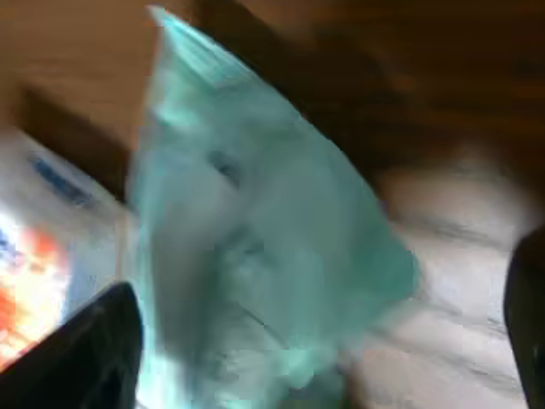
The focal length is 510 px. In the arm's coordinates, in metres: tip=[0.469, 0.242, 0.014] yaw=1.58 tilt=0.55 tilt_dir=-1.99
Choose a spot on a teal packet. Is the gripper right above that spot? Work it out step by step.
Teal packet: at (252, 226)
Going straight down, the gripper lands at: (308, 315)
Offset right in the picture ≈ -0.004 m
Offset up in the picture ≈ 0.021 m
Picture right, in the arm's axes = (cos(yaw), sin(yaw)) = (cos(1.58), sin(1.58)) = (-0.009, 1.000)
Picture up, in the arm's axes = (-sin(yaw), cos(yaw)) = (-1.000, -0.009)
Move = offset right × picture right + offset up × picture up = -0.004 × (-0.009, 1.000) + 0.021 × (-1.000, -0.009) = (-0.021, -0.004) m
New position = tip + move = (0.469, 0.242) + (-0.021, -0.004) = (0.448, 0.238) m
Length of the move = √((-0.021)² + (-0.004)²) = 0.021 m
Lined up (within 0.02 m)? 0.021 ≥ 0.02, so no
